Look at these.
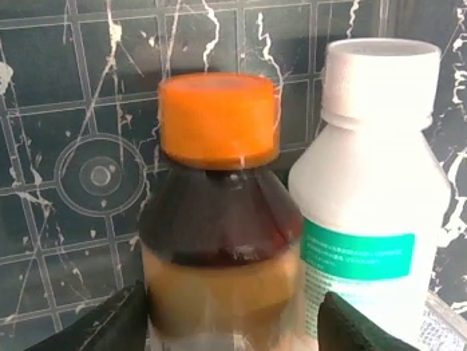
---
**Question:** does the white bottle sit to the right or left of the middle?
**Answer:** Right

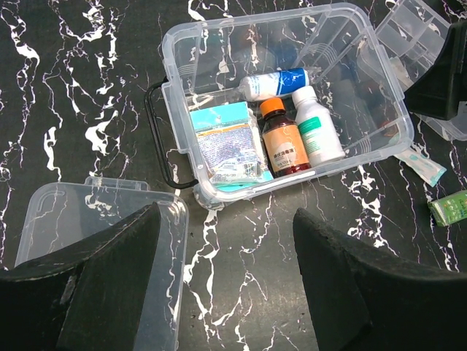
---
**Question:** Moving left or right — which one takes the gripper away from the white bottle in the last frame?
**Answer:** Left

